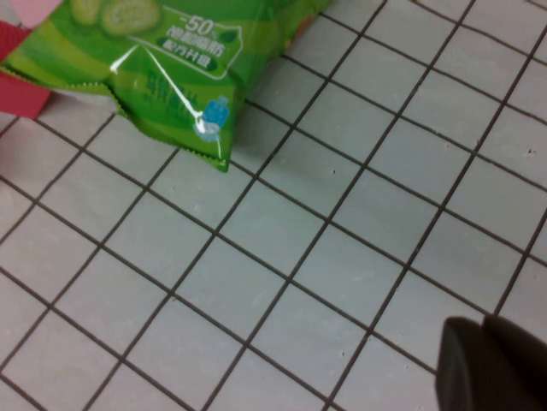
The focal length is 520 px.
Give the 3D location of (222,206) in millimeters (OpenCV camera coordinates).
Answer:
(-27, -6, 287)

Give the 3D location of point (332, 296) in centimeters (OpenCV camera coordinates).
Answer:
(3.2, 4.1, 26.9)

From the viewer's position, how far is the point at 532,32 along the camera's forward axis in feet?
1.07

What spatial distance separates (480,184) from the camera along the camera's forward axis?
0.953ft

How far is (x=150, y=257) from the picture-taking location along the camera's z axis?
0.28m

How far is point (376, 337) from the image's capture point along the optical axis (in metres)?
0.26

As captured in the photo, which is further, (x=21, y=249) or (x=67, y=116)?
(x=67, y=116)

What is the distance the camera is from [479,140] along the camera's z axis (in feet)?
0.99

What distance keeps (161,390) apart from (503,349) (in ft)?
0.63

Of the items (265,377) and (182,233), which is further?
(182,233)

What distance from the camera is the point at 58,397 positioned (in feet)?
0.83

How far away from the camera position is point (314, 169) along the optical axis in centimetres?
29.5

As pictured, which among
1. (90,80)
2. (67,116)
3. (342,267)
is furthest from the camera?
(67,116)

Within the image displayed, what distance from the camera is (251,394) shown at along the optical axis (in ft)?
0.83

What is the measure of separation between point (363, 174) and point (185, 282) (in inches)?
4.55

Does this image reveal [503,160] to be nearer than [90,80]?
No

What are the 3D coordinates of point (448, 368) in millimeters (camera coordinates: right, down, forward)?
(37, 32, 110)

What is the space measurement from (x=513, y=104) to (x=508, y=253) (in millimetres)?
93

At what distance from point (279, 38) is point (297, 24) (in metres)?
0.02

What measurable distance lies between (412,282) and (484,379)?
188 mm

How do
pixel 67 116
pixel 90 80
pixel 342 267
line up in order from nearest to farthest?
pixel 90 80 → pixel 342 267 → pixel 67 116

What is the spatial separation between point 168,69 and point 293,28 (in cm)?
9.3

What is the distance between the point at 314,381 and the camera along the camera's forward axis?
25.4 centimetres
